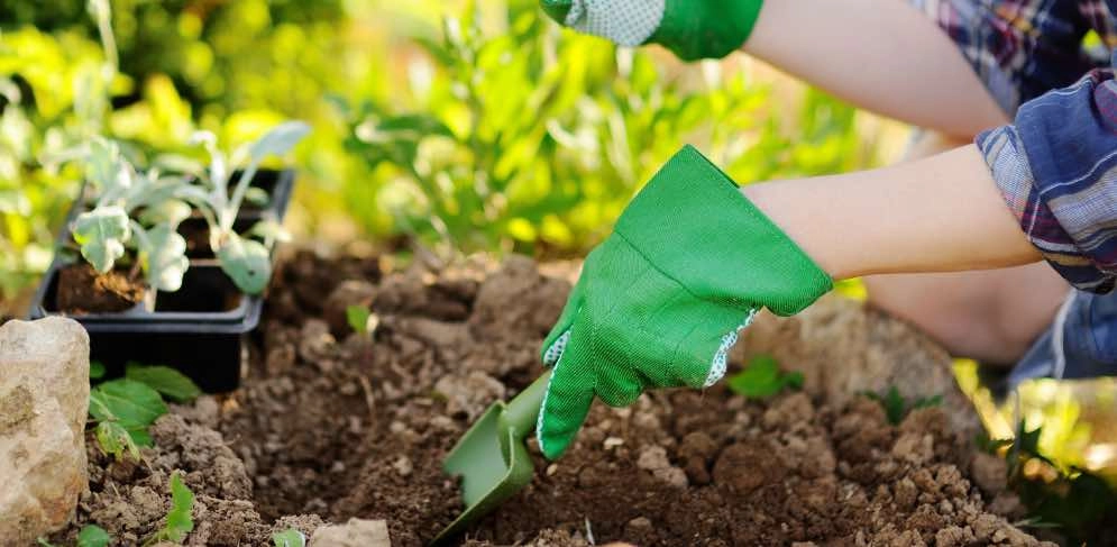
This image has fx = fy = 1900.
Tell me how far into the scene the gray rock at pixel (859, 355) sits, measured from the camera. About 59.1 in.
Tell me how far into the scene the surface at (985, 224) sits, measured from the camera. About 46.3 in.
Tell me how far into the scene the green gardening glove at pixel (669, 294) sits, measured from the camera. About 46.7 in.
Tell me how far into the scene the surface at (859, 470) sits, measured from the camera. About 54.3 in.
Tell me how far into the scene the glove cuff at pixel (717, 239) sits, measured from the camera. About 46.8 in.
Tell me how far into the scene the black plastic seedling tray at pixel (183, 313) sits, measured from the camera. About 53.5 in.
